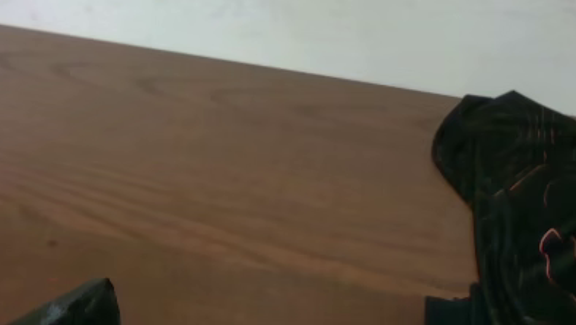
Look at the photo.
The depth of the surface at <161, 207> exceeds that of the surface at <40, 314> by 32cm.
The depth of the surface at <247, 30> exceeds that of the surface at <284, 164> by 17cm.
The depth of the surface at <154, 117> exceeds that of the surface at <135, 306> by 21cm.
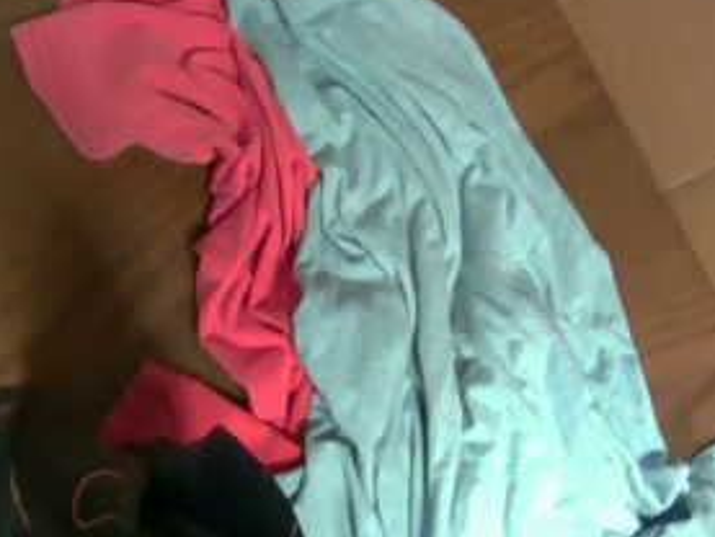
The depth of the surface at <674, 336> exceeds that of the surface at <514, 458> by 10cm.
